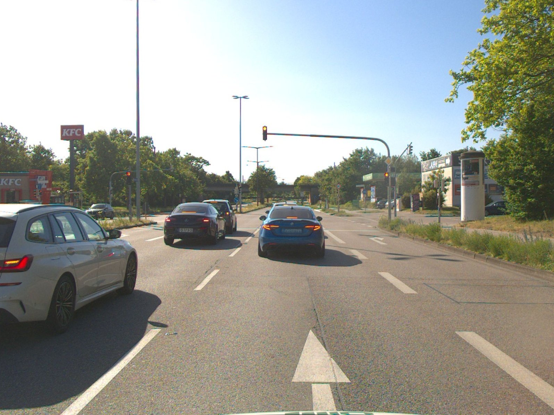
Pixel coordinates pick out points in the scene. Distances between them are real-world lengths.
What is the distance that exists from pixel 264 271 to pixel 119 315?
5.01 m

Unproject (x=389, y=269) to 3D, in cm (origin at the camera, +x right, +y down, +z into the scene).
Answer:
(265, 141, 1312)

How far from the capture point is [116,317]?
297 inches

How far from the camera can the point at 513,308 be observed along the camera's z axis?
8338 millimetres

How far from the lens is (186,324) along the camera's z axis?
23.4 ft

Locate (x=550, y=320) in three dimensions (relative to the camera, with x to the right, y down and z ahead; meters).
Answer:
(3.72, 1.47, 7.48)

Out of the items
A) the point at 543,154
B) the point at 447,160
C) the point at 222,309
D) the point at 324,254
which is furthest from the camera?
the point at 447,160

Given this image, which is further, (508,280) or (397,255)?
(397,255)

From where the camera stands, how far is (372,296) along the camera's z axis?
9.19 meters

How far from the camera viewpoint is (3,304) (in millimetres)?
5526

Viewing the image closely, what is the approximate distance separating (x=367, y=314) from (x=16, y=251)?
447 centimetres

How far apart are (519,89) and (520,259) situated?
1307 cm

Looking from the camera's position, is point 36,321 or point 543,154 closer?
point 36,321

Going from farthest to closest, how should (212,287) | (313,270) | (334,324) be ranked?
(313,270), (212,287), (334,324)

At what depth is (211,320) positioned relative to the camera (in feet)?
23.8

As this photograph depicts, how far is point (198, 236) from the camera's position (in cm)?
1936

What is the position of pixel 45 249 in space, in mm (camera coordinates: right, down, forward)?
(-2580, 451, 6361)

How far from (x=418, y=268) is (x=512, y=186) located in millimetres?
15023

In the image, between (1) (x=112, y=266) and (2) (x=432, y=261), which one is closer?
(1) (x=112, y=266)

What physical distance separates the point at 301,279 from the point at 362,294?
80.9 inches

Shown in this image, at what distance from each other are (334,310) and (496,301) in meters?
2.83

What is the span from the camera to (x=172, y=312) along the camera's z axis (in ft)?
26.0

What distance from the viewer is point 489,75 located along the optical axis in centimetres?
2204
